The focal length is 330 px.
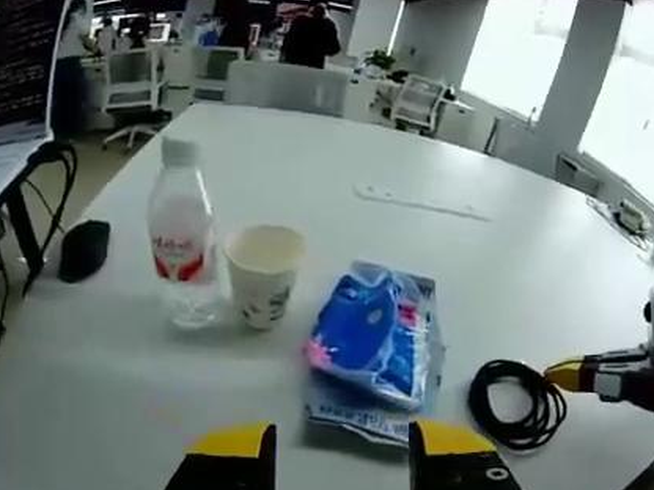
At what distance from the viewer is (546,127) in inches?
104.26

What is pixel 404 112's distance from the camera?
10.691ft

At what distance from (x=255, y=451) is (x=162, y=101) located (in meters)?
3.012

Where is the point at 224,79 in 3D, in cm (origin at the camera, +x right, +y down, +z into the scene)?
(-83.1, -134.8, 235.0)

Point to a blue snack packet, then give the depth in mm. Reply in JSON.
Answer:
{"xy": [373, 338], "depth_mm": 281}

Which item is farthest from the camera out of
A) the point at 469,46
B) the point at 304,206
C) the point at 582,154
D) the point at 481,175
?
the point at 469,46

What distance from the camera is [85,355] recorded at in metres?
0.229

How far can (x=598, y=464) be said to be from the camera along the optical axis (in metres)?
0.209

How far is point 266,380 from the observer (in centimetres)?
25.8

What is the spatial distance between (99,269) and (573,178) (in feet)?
8.548

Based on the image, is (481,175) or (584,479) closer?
(584,479)

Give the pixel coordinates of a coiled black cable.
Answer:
(514, 401)

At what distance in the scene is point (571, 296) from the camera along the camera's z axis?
1.562 feet

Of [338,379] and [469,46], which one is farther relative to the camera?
[469,46]

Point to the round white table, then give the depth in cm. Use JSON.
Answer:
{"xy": [491, 242], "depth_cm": 56.2}

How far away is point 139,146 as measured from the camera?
7.845 ft

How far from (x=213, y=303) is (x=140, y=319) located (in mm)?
80

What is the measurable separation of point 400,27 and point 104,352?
6.778 meters

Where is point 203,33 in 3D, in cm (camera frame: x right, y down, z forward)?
(-138.1, -238.3, 296.8)

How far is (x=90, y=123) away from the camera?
2.577m

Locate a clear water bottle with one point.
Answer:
[181, 234]

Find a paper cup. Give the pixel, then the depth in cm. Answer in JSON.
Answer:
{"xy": [264, 272], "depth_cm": 25.2}
